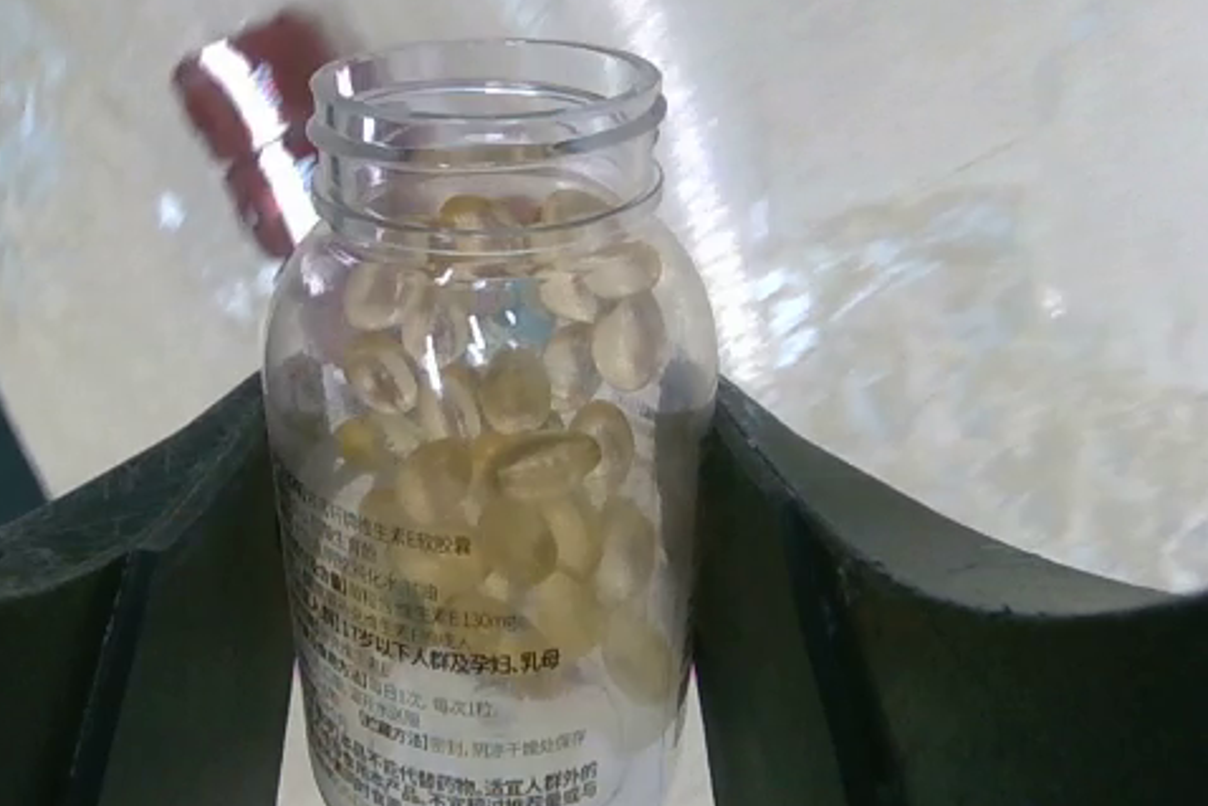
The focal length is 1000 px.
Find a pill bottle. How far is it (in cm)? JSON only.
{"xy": [494, 329], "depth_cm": 9.4}
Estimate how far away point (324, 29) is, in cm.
26.9
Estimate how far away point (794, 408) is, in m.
0.29
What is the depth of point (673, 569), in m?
0.11
